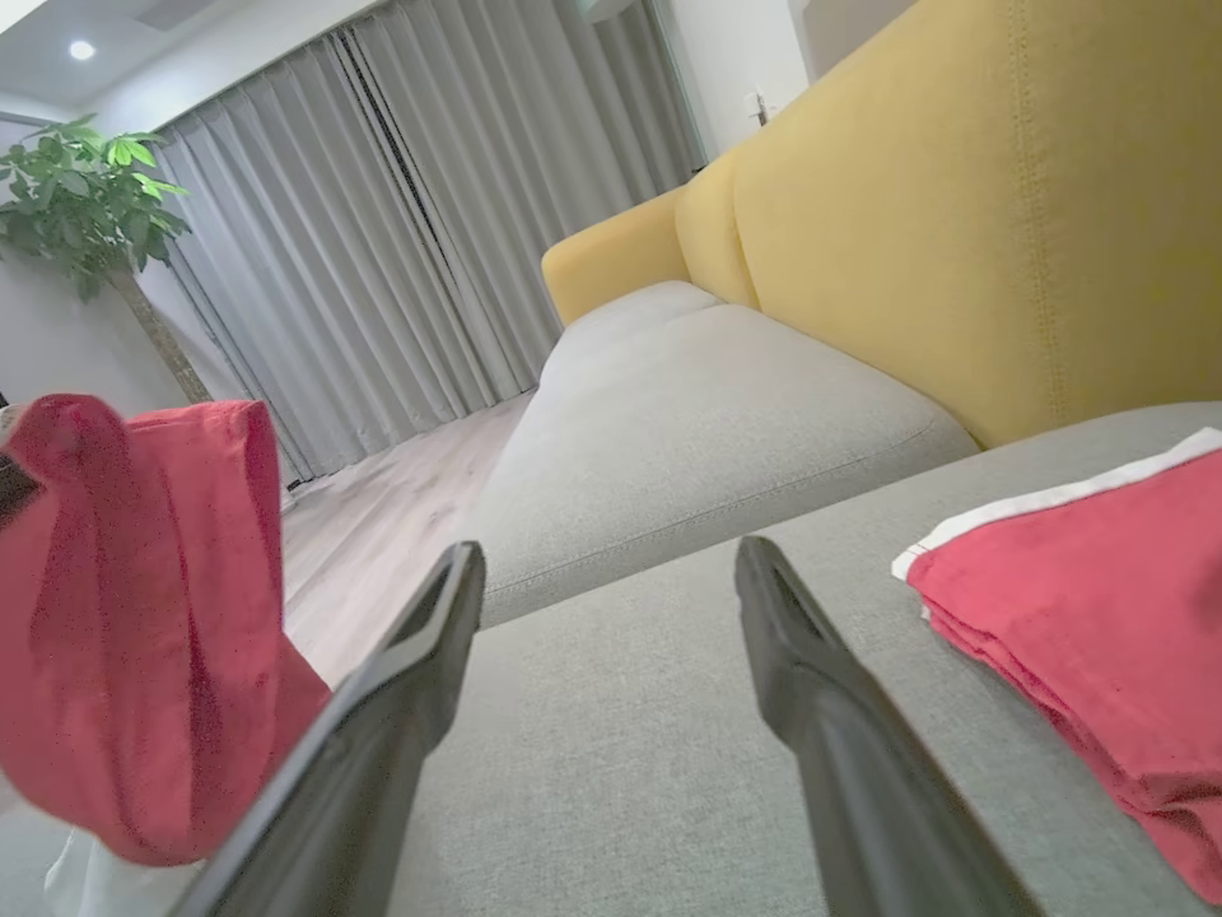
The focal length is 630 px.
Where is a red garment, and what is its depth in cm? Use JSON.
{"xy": [134, 685], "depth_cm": 20.4}
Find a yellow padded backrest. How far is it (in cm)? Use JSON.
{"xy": [1073, 201], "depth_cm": 43.2}
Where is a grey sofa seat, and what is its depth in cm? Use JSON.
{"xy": [609, 804], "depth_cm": 24.9}
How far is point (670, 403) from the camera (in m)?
0.798
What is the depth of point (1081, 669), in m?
0.189
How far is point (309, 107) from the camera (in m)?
3.183
